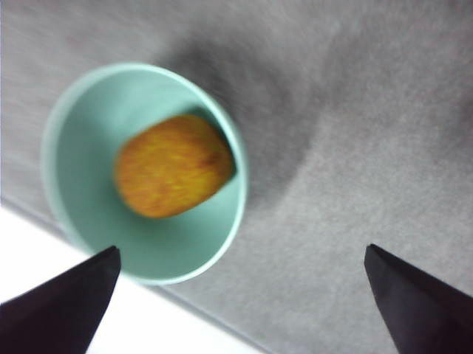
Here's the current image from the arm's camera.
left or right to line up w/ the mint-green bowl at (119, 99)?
Left.

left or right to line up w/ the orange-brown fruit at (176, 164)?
Left.

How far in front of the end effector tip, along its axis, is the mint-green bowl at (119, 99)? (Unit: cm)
9.8 cm.

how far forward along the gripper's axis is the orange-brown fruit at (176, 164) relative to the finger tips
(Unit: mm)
71 mm.

